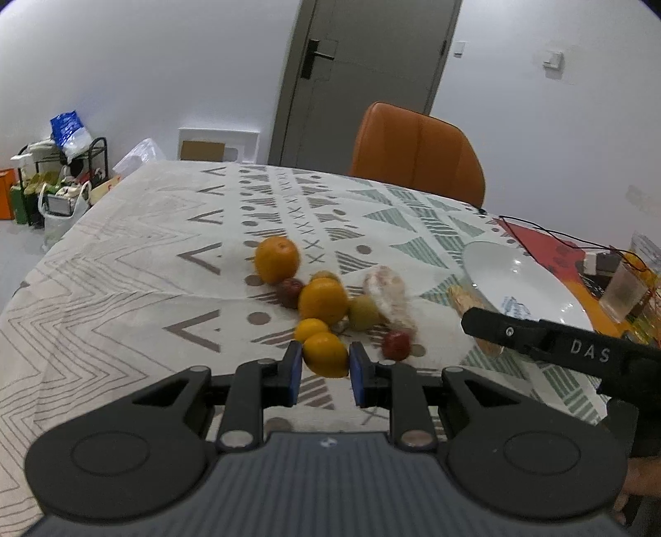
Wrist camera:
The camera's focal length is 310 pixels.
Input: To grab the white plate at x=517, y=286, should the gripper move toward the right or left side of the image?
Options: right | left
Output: right
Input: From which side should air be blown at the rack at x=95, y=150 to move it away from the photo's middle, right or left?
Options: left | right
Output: right
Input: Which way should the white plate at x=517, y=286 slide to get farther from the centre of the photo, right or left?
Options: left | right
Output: right
